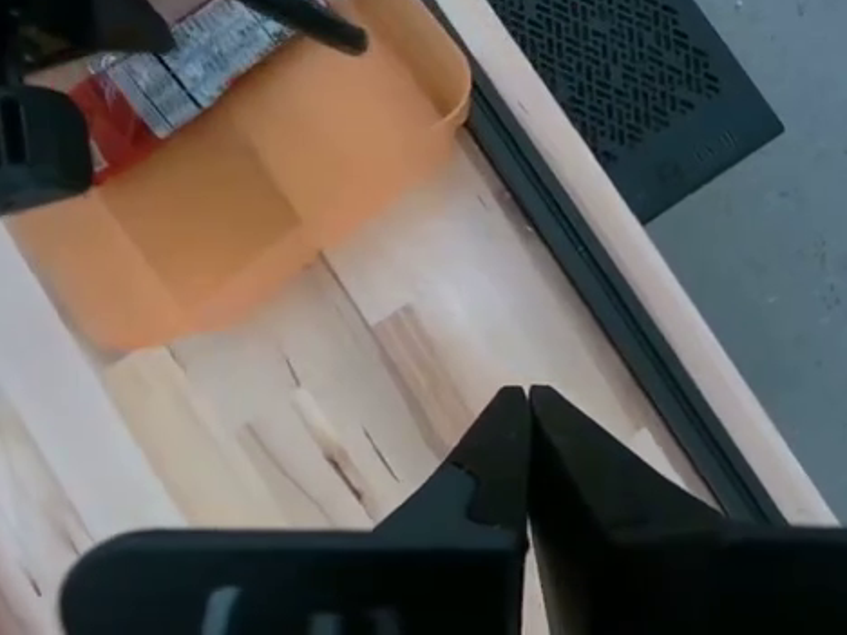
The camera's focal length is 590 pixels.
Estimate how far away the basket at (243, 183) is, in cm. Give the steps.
Physical span ≈ 24.3 cm
Opposite edges: (65, 311), (449, 42)
Span in pixels = √((449 - 65)² + (311 - 42)²) = 469 px
Depth = focal length · physical span / span in pixels = 590 · 24.3 / 469 = 30.6 cm
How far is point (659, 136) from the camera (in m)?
0.583
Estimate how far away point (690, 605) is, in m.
0.042
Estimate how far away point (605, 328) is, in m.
0.297
